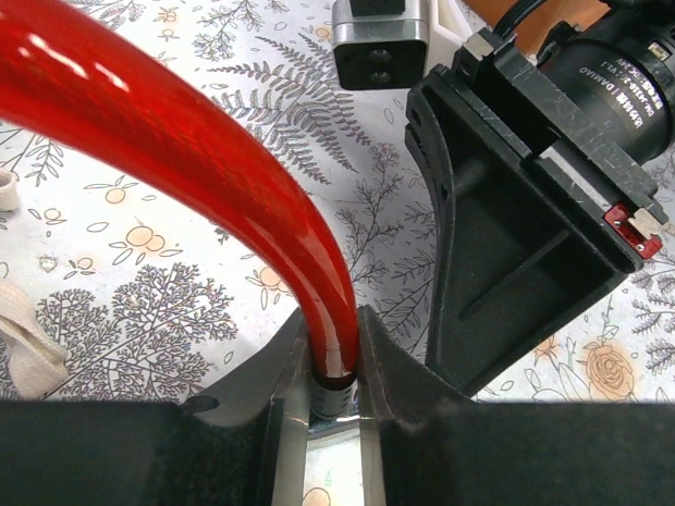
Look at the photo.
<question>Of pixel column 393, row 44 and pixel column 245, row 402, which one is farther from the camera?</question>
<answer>I'd go with pixel column 393, row 44.</answer>
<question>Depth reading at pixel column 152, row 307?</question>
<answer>Pixel column 152, row 307 sits about 19.2 centimetres away.</answer>
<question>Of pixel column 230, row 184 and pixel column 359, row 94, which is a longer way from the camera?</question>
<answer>Pixel column 359, row 94 is the farther one.</answer>
